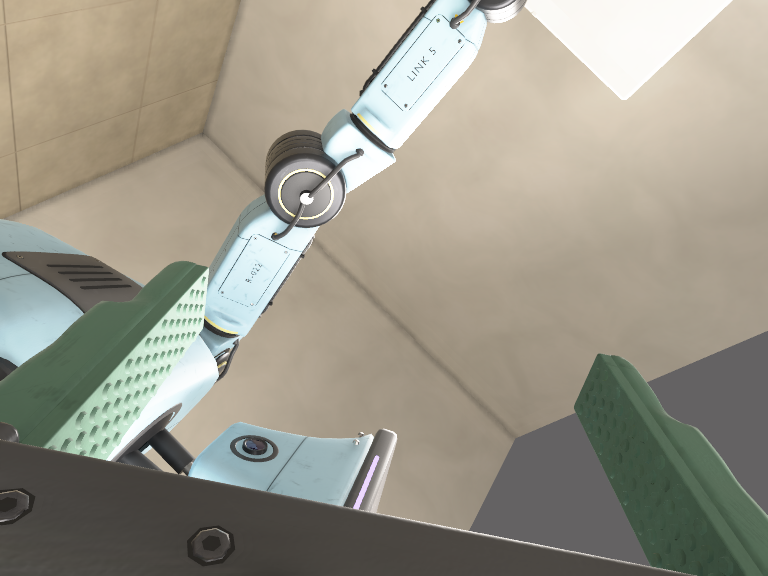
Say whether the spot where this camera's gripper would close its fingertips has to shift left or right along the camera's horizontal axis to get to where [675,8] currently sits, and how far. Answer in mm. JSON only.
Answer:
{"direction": "right", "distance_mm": 589}

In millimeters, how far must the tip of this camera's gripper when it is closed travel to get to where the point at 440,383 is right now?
2982

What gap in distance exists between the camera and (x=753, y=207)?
182.2cm

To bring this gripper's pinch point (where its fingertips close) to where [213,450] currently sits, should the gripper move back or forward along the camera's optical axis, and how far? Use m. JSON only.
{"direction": "forward", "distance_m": 0.339}

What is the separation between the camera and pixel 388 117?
1.938ft

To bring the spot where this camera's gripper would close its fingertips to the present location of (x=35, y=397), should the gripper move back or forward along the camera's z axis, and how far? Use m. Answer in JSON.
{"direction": "back", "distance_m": 0.067}

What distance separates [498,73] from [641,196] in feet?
2.36

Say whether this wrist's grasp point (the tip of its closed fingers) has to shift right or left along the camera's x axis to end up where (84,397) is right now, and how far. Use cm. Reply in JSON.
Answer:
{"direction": "left", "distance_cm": 5.5}

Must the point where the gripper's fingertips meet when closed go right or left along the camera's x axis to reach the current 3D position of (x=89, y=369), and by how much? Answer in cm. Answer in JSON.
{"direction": "left", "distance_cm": 5.7}

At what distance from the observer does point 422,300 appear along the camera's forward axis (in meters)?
2.93

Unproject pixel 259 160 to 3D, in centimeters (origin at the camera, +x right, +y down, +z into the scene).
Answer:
(-71.2, -72.9, 302.9)

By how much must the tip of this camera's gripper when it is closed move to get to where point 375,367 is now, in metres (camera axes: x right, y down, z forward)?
(-0.051, 0.422, 2.760)

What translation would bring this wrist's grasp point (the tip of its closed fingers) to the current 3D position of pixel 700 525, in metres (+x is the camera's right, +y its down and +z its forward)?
(0.053, 0.029, -0.055)

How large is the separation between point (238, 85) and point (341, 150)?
98.17 inches

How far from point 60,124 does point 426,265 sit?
5.777 ft

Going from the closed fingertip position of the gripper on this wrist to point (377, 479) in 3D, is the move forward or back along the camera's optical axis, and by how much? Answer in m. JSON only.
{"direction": "forward", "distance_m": 0.361}

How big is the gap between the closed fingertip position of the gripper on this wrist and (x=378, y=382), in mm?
2766

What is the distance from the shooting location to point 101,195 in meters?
2.65

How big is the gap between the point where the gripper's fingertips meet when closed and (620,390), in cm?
5.9

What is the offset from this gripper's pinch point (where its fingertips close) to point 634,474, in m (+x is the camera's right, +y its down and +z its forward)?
(0.053, 0.028, -0.030)
